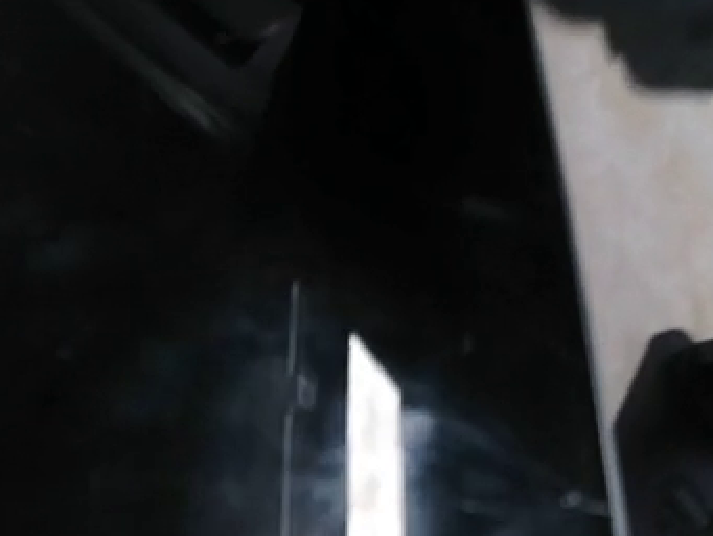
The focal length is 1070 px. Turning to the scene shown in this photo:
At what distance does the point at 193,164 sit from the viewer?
0.114 m

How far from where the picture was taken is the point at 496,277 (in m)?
0.111

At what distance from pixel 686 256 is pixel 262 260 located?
1.025ft

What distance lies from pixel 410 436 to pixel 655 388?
267 mm

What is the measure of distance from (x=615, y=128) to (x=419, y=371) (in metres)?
0.305

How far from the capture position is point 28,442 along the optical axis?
10.0cm

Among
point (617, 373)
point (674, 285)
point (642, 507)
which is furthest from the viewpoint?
point (674, 285)

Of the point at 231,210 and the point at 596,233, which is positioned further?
the point at 596,233

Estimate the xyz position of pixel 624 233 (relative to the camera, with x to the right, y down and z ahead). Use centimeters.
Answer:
(9.5, -1.2, 37.4)

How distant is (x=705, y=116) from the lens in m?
0.432

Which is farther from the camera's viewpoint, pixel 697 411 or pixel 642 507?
pixel 697 411

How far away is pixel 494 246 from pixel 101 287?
4.1 cm

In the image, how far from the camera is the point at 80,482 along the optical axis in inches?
3.89

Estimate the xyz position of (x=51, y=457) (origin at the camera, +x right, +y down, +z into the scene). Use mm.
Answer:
(-29, 18, 99)

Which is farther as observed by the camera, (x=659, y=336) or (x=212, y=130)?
(x=659, y=336)

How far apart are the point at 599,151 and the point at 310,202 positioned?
284mm

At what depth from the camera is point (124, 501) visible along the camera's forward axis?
98mm

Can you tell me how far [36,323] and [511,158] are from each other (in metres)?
0.054

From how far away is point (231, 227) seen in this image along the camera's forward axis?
111 mm

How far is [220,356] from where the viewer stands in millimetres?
105

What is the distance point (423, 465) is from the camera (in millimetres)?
102

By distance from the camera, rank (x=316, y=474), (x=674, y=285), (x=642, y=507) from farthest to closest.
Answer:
1. (x=674, y=285)
2. (x=642, y=507)
3. (x=316, y=474)

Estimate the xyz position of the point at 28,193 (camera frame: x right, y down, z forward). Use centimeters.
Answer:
(-3.5, -0.8, 11.0)
